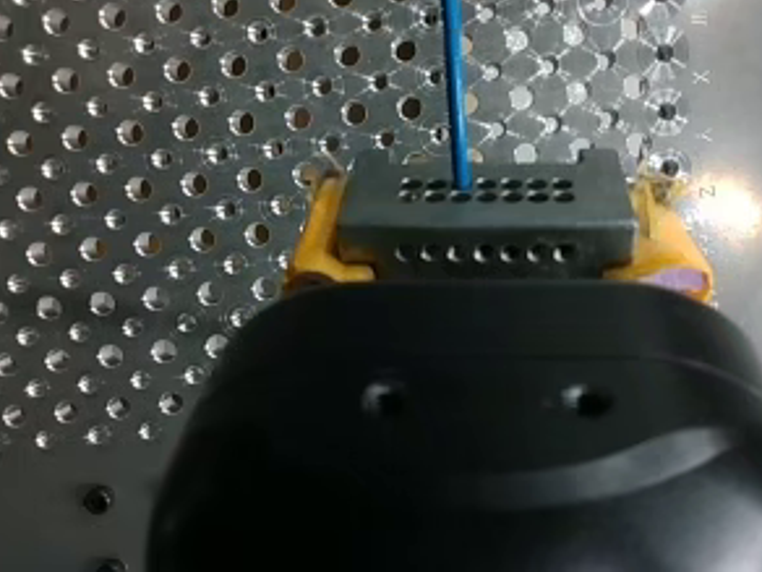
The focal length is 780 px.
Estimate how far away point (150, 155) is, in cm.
28.1
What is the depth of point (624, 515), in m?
0.068
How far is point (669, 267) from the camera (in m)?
0.121
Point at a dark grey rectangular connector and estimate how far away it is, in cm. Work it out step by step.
Location: (541, 225)
Edge pixels: (340, 216), (632, 212)
Span in pixels = √((632 - 340)² + (216 - 212)²) = 292 px
True span ≈ 4.6 cm
Depth = focal length × true span / span in pixels = 780 × 4.6 / 292 = 12.3 cm
